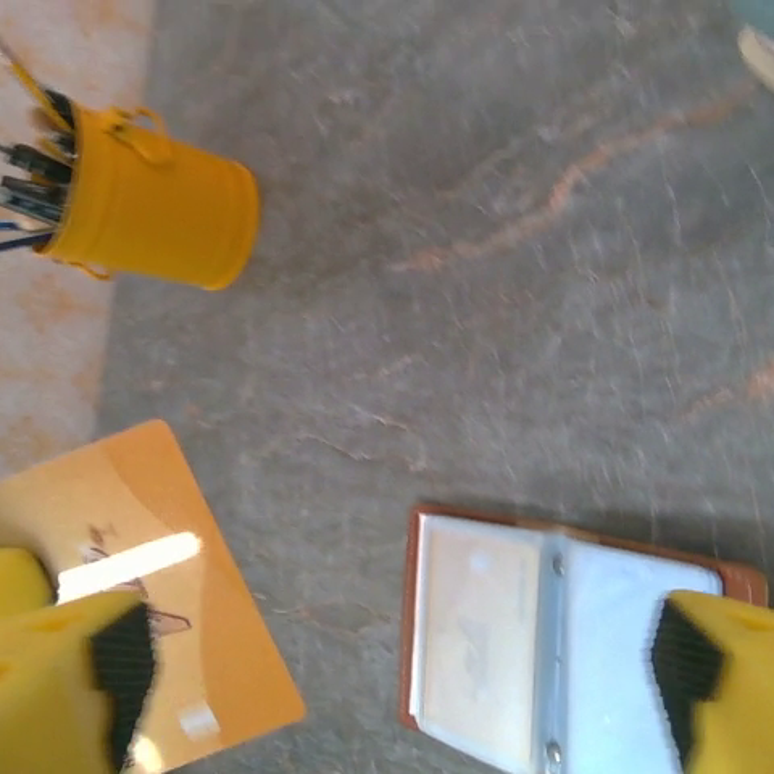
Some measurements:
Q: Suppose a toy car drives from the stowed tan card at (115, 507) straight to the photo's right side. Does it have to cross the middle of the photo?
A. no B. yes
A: B
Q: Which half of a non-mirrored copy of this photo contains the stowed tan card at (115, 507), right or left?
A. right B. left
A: B
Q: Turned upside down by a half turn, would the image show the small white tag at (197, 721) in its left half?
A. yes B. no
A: B
